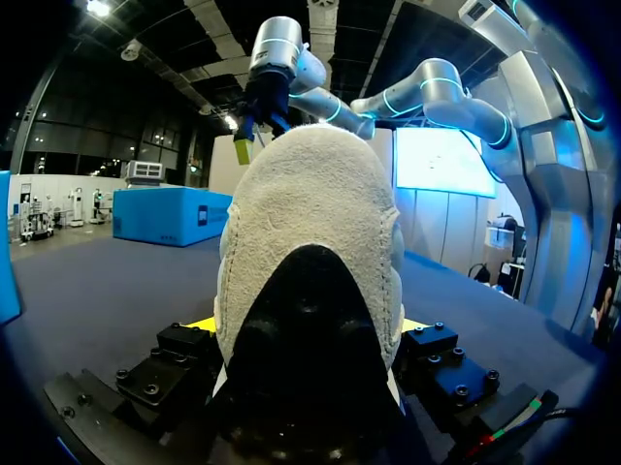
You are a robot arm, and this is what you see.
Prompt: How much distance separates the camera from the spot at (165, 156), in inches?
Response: 185.6 inches

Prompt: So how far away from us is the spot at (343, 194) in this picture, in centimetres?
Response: 7.5 centimetres

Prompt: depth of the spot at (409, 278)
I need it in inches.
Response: 13.1 inches

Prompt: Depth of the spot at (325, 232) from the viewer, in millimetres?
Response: 71 millimetres

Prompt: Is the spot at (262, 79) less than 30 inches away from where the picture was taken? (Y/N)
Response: Y

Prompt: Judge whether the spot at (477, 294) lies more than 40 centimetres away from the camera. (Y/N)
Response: N

